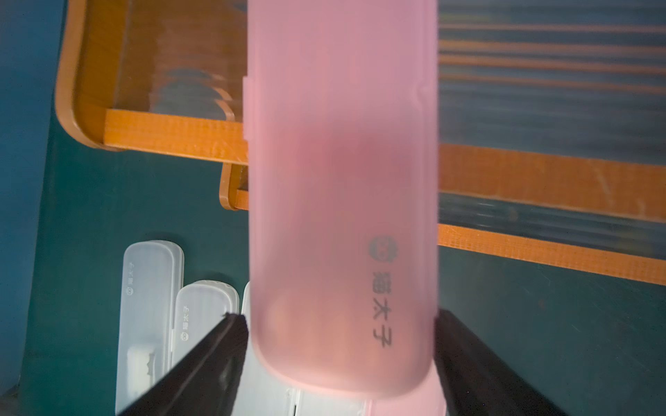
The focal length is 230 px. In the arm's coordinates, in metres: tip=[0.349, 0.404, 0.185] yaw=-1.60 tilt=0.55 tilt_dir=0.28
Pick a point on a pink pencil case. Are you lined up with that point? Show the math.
Pink pencil case: at (341, 98)
Spot straight below the gripper: (344, 338)
Gap right in the picture: about 0.002 m
Gap up in the picture: about 0.084 m
Picture right, in the arm's axes = (cos(yaw), sin(yaw)) = (cos(-1.60), sin(-1.60)) = (-0.029, -1.000)
Picture up, in the arm's axes = (-sin(yaw), cos(yaw)) = (1.000, -0.029)
Move = gap right * picture right + gap up * picture up = 0.002 * (-0.029, -1.000) + 0.084 * (1.000, -0.029) = (0.084, -0.004) m
New position = tip + move = (0.349, 0.404) + (0.084, -0.004) = (0.433, 0.400) m
Length of the move = sqrt(0.084^2 + (-0.004)^2) = 0.084 m
Lined up (within 0.02 m)? 0.084 >= 0.02, so no
